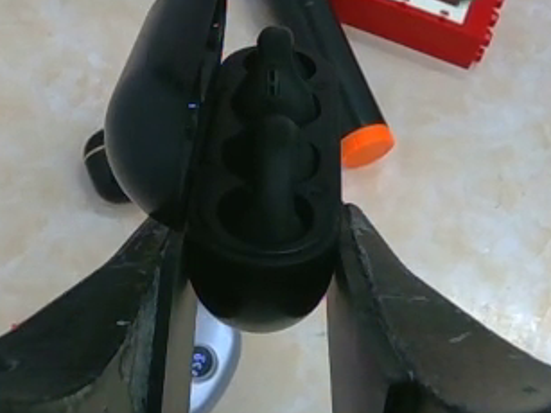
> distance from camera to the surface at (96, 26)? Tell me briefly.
Roughly 470 mm.
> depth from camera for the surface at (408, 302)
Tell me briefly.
97 mm.
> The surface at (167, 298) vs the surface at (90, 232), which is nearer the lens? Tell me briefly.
Pretty sure it's the surface at (167, 298).
